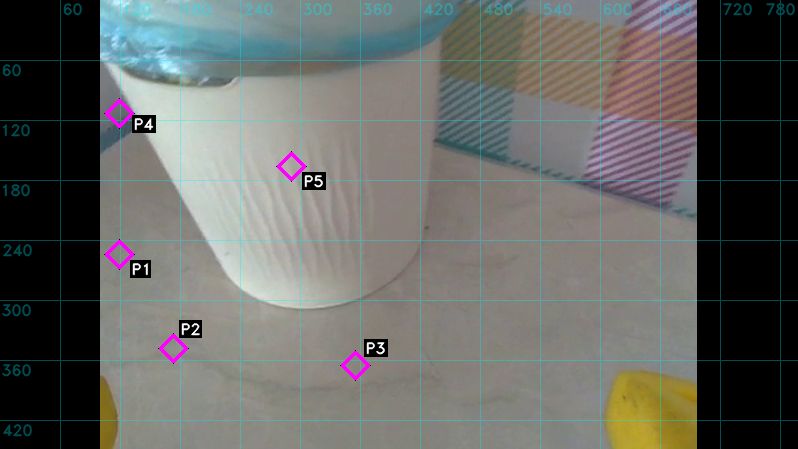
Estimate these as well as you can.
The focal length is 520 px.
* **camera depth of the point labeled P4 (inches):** 28.4
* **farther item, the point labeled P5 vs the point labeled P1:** point labeled P1
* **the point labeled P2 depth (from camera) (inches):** 17.5
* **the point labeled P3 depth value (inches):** 16.9
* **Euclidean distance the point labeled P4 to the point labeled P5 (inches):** 21.1
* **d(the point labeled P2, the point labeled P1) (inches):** 5.7
